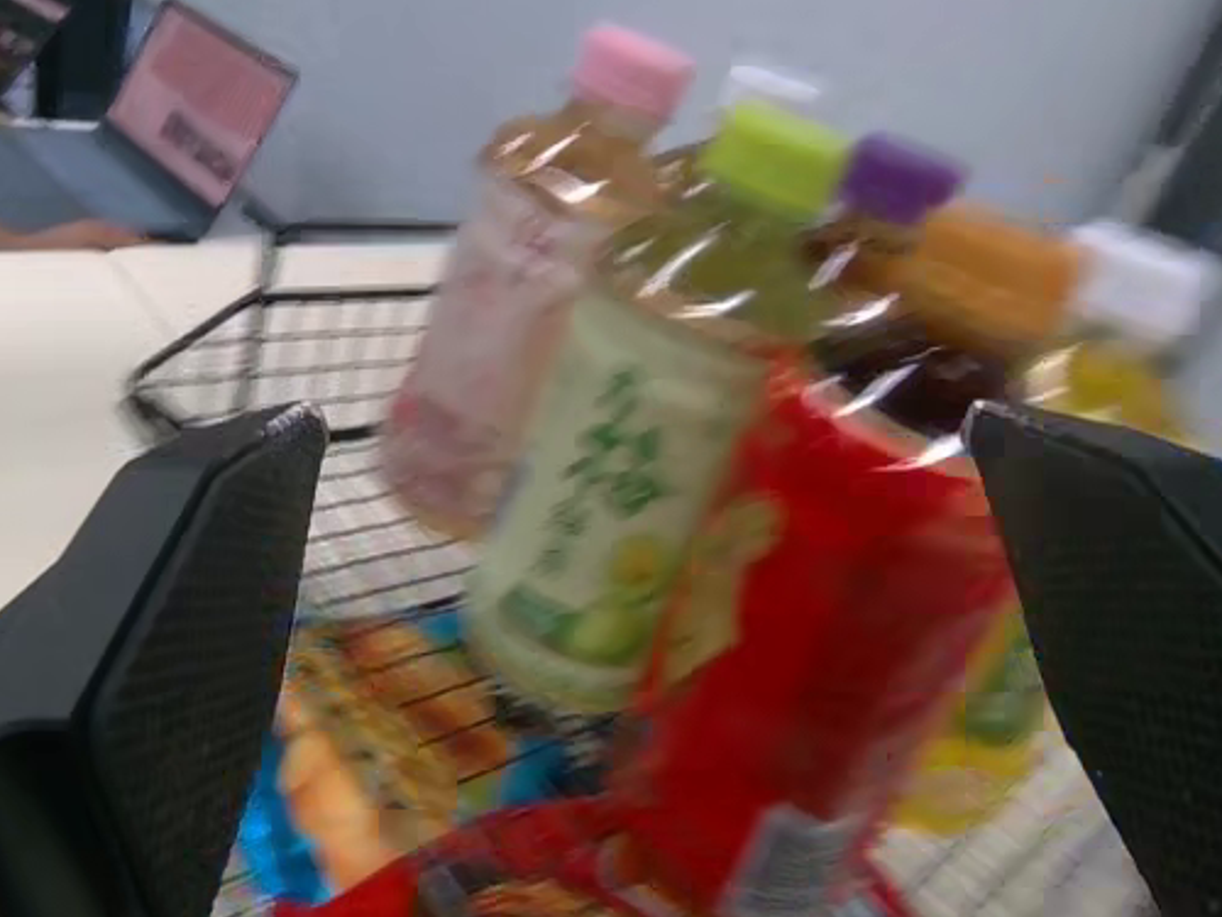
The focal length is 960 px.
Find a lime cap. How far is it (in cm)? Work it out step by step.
Pixel: (778, 157)
Edges: (719, 133), (832, 186)
Size in the image = √((832 - 719)² + (186 - 133)²) = 125 px
Actual size ≈ 2.7 cm
Distance from the camera = focal length × actual size / size in the image = 960 × 2.7 / 125 = 20.7 cm
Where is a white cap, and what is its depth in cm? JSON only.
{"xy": [1147, 284], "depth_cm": 19.8}
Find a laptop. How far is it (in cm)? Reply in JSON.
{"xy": [160, 167], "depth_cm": 118.5}
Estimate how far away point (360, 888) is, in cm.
25.8
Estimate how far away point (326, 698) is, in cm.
30.6
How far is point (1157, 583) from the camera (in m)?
0.07
